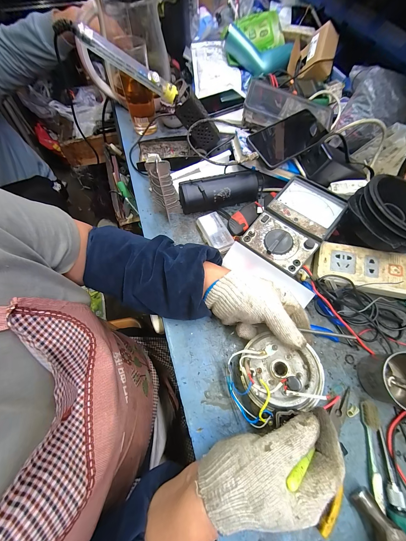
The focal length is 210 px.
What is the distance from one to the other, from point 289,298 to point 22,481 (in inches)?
12.32

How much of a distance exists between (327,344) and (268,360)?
0.399 ft

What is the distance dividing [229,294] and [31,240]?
0.233 meters

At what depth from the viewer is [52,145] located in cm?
151.0

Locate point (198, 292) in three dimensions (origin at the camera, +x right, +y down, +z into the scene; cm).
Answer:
(-0.5, 2.9, 26.0)

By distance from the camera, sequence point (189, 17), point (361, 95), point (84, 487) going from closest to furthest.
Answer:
1. point (84, 487)
2. point (361, 95)
3. point (189, 17)

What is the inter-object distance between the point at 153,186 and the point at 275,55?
0.564 m

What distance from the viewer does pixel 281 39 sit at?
0.616 meters

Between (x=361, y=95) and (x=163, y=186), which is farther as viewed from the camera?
(x=361, y=95)

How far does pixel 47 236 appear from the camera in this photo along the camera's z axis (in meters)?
0.250

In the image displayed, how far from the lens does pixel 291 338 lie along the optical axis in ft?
0.803

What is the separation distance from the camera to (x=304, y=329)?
272mm

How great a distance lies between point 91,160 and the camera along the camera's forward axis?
2.512 ft

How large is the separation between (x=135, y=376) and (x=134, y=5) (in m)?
0.703

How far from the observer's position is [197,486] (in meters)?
0.195

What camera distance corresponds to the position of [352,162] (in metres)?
0.397

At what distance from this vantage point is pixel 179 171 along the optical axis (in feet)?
1.421

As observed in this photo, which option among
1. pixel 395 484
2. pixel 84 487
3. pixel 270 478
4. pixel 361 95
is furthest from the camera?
pixel 361 95

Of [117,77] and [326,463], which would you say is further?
[117,77]

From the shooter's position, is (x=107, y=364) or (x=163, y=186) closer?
(x=107, y=364)

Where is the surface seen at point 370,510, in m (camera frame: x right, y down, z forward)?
(0.185, 0.266, 0.217)

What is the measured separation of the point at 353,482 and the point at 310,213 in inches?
15.09

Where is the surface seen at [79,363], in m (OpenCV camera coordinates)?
(-0.147, 0.112, 0.247)
